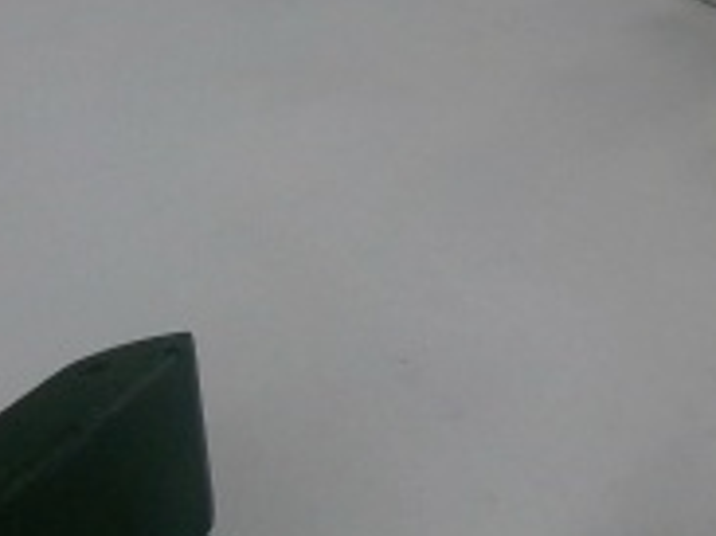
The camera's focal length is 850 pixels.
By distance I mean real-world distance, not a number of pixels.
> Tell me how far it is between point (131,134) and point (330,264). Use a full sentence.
The actual distance between point (131,134) and point (330,264) is close to 6.8 centimeters.
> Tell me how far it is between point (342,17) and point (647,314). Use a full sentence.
The actual distance between point (342,17) and point (647,314) is close to 15.9 centimeters.
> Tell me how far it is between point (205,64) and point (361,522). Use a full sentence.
The actual distance between point (205,64) and point (361,522) is close to 16.3 centimeters.
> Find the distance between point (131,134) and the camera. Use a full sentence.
The estimated depth of point (131,134) from the camera is 24.8 centimeters.
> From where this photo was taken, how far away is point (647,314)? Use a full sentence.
The camera sees point (647,314) at a depth of 22.4 centimeters.
